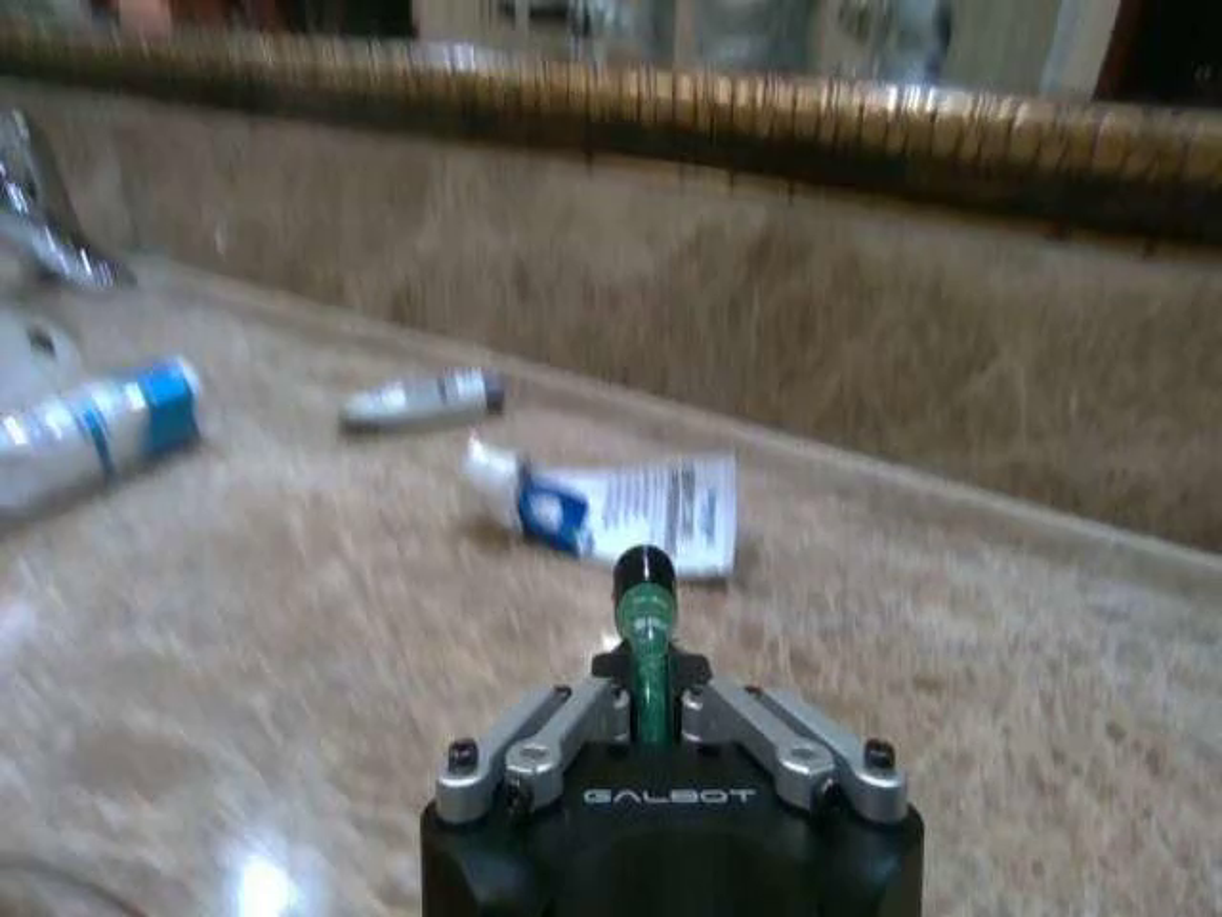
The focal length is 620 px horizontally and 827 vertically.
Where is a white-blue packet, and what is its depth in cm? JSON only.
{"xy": [631, 512], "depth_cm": 34.3}
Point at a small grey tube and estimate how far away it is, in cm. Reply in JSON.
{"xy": [422, 400], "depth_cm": 43.0}
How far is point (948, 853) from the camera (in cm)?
21.9
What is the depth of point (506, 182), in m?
0.481
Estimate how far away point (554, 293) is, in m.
0.491
